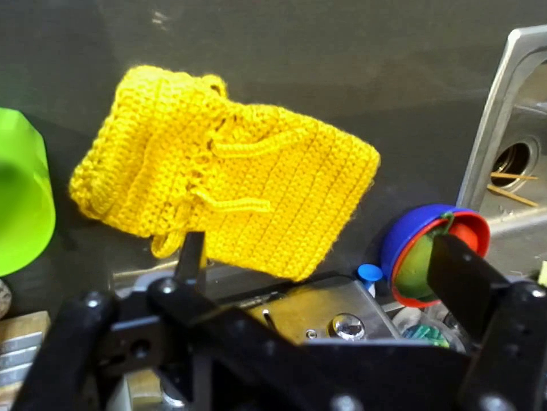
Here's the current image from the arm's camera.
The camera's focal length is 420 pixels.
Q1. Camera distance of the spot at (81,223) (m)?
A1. 0.363 m.

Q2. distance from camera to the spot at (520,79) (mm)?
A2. 505 mm.

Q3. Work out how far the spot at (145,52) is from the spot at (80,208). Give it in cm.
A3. 13.6 cm.

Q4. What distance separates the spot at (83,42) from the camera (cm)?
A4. 30.1 cm.

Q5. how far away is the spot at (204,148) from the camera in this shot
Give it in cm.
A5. 35.0 cm.

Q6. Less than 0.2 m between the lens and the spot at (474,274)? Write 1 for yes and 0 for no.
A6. 1

